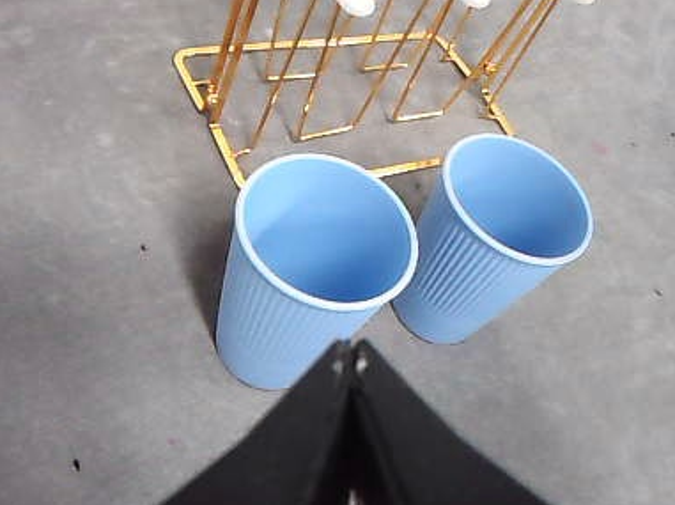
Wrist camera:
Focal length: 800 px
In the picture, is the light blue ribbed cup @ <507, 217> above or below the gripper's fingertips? Above.
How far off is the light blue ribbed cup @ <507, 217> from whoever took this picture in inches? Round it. 18 inches.
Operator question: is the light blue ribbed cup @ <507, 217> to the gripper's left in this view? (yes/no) No.
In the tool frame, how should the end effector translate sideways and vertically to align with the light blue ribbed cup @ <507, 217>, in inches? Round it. Right by 4 inches, down by 4 inches.
